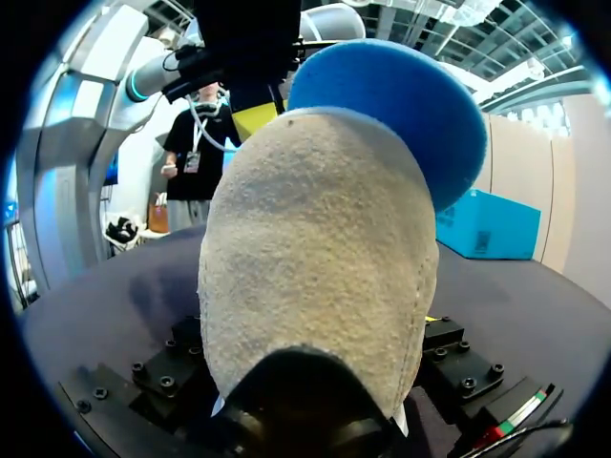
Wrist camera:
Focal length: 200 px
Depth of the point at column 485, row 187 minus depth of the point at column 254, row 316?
Roughly 139.0 cm
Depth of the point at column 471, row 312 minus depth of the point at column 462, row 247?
Roughly -18.8 cm
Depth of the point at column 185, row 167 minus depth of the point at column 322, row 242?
Roughly 85.6 cm
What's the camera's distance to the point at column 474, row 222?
Roughly 31.5 cm
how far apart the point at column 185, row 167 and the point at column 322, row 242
Roughly 119.8 cm
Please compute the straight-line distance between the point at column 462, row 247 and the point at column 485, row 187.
Roughly 179.4 cm
